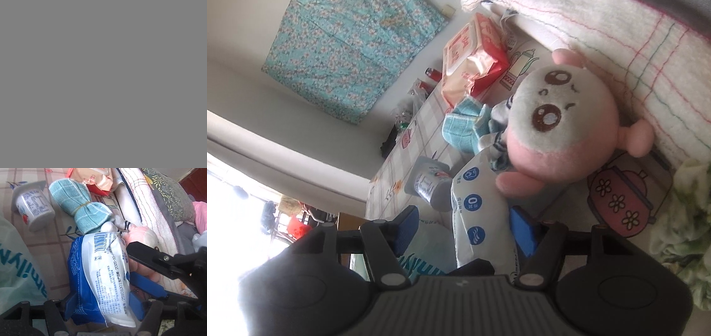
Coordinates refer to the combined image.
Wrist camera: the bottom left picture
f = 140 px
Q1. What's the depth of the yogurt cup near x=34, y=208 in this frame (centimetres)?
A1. 17.8 centimeters.

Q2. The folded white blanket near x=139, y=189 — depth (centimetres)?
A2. 35.1 centimeters.

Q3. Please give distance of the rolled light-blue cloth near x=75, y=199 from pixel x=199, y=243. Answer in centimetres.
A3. 44.3 centimeters.

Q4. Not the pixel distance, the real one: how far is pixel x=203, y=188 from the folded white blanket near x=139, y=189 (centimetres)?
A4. 257.8 centimeters.

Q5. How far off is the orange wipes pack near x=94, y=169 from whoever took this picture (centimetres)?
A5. 30.2 centimeters.

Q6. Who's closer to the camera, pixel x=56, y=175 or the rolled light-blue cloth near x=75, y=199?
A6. The rolled light-blue cloth near x=75, y=199.

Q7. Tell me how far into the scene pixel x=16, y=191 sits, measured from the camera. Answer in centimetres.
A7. 16.7 centimeters.

